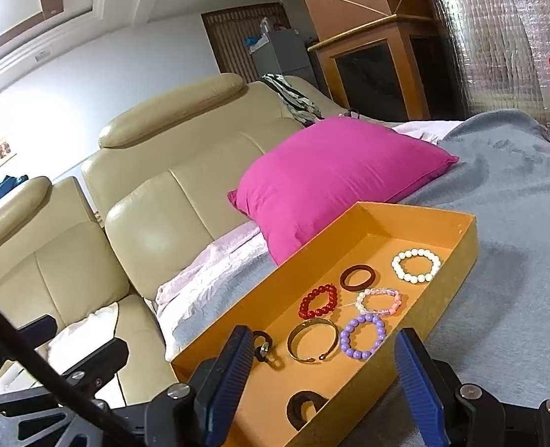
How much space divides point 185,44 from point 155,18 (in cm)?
68.1

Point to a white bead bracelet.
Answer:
(397,267)

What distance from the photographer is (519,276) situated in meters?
0.272

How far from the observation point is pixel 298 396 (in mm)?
268

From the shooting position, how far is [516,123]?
0.546 metres

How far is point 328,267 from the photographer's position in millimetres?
447

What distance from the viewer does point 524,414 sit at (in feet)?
0.180

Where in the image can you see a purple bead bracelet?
(345, 340)

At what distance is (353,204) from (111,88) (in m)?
4.205

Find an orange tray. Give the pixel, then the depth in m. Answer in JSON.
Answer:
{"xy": [421, 211], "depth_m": 0.374}

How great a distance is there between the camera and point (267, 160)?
0.652 metres

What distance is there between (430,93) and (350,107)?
1.127 ft

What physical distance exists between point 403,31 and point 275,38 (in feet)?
12.304

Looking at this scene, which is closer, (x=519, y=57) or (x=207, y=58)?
(x=519, y=57)

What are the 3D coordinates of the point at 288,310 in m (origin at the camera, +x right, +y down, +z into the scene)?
(0.017, 0.119, 0.406)

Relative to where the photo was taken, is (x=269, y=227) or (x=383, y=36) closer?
(x=269, y=227)

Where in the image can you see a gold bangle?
[311,323]

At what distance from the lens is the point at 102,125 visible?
3453mm

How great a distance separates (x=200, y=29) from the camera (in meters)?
3.920

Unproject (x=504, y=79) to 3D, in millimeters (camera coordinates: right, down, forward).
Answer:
(763, -534, 750)

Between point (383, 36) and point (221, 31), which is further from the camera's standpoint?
point (221, 31)
